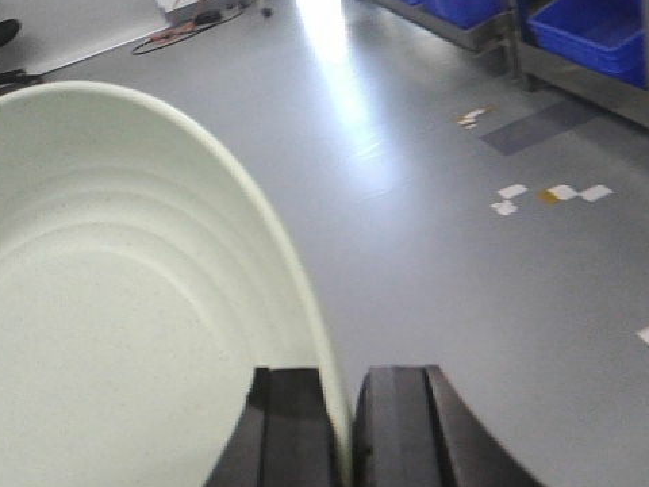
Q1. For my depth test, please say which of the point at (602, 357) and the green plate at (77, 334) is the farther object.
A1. point at (602, 357)

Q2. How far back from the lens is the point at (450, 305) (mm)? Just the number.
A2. 1539

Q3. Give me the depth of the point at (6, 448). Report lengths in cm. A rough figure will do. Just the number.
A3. 20

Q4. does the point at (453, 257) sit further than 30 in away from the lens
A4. Yes

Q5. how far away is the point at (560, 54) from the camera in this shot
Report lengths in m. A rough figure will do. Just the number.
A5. 1.95

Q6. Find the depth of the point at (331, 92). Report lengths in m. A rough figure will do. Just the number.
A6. 2.80

